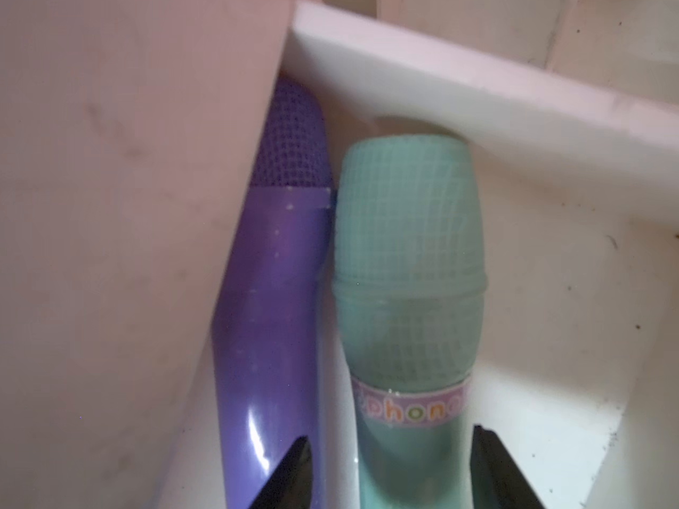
- What is the forward (approach-axis) distance from the jaw tips to the purple microphone at 264,321? A rough figure will do.
- approx. 1 in
- Compute the distance from the fingertips to the teal microphone at 391,179. A rough figure will do.
- approx. 3 in
- left or right of the gripper, the purple microphone at 264,321?
- left
